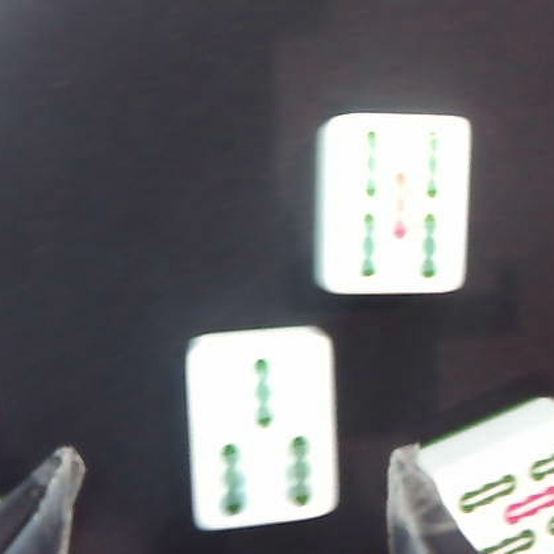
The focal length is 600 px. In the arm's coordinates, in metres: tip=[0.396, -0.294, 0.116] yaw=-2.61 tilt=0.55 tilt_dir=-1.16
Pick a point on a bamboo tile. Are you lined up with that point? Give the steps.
Bamboo tile: pixel (263, 425)
Going straight down, the gripper lands at: (232, 409)
Offset right in the picture ≈ 0.007 m
Offset up in the picture ≈ -0.004 m
Picture right, in the arm's axes = (cos(yaw), sin(yaw)) = (cos(-2.61), sin(-2.61)) = (-0.862, -0.507)
Picture up, in the arm's axes = (-sin(yaw), cos(yaw)) = (0.507, -0.862)
Move = offset right × picture right + offset up × picture up = 0.007 × (-0.862, -0.507) + (-0.004) × (0.507, -0.862) = (-0.008, 0.000) m
New position = tip + move = (0.396, -0.294) + (-0.008, 0.000) = (0.388, -0.294) m
Length of the move = √((-0.008)² + 0.000²) = 0.008 m
Lined up (within 0.02 m)? 0.008 < 0.02, so yes
